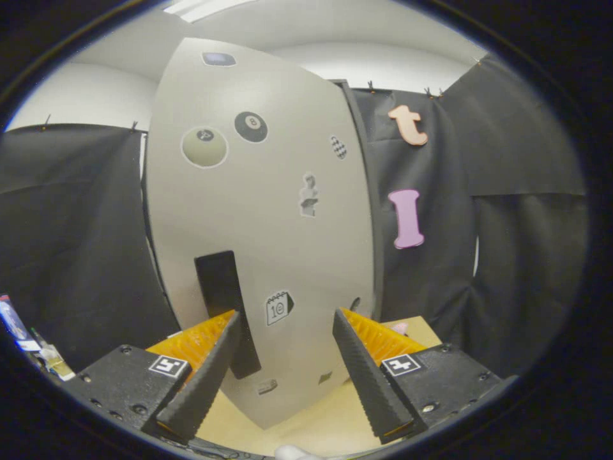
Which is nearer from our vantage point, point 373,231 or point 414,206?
point 373,231

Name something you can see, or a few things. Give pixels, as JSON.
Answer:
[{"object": "light wooden floor", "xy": [313, 421]}]

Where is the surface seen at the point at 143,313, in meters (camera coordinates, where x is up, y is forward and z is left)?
(-0.520, 0.796, 0.872)

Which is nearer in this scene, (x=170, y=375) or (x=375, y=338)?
(x=170, y=375)

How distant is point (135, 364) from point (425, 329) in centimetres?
104.1

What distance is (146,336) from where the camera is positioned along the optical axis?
766mm

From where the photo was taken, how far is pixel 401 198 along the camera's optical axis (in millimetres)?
978

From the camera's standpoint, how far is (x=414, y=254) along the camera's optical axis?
0.994 m

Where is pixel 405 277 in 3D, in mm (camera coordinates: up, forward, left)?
(-282, 1008, -534)

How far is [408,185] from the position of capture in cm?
96.7

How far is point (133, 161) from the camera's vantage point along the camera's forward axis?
2.797ft

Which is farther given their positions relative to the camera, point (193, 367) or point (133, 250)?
point (133, 250)

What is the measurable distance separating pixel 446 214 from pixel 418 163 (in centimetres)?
34.3

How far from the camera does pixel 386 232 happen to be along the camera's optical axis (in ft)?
3.287

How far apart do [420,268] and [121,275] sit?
158.1cm

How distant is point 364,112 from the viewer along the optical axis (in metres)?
0.949

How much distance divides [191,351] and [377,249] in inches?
15.10

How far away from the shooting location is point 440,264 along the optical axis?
0.974 metres
